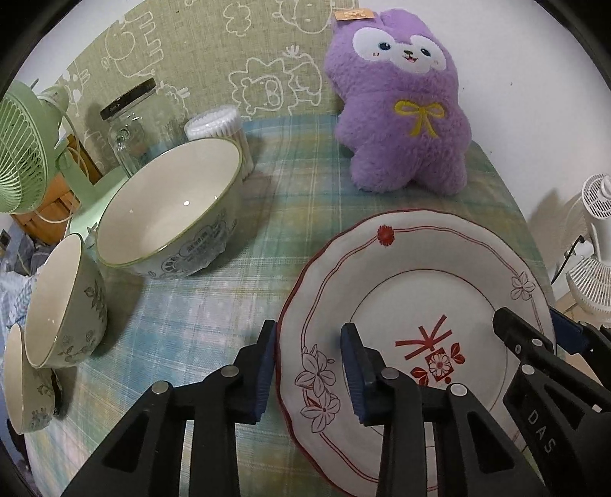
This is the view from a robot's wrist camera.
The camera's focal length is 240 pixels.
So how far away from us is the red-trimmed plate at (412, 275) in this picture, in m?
0.144
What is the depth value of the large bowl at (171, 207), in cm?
17.3
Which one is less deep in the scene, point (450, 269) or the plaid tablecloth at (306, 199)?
point (450, 269)
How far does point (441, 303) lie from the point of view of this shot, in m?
0.134
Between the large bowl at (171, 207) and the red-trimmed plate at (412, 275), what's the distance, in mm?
198
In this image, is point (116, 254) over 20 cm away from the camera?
No.
